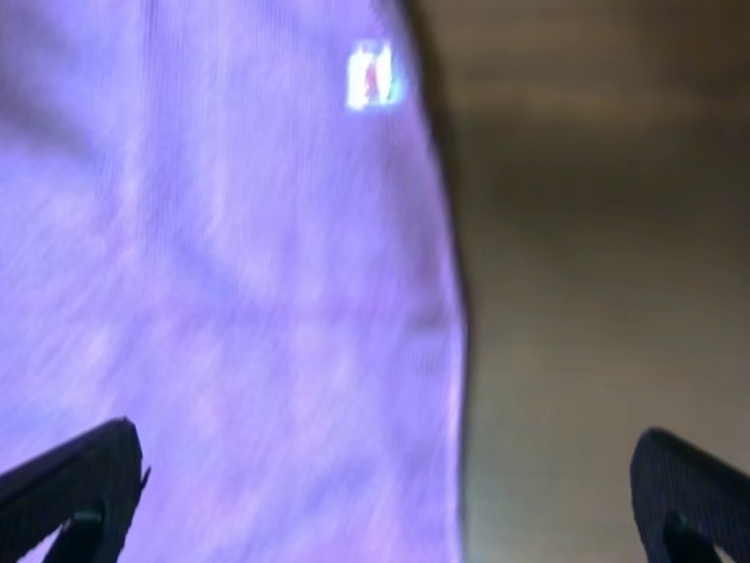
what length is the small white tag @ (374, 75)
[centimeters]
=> 2.9
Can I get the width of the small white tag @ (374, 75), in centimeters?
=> 2.1
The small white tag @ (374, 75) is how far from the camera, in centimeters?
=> 21.4
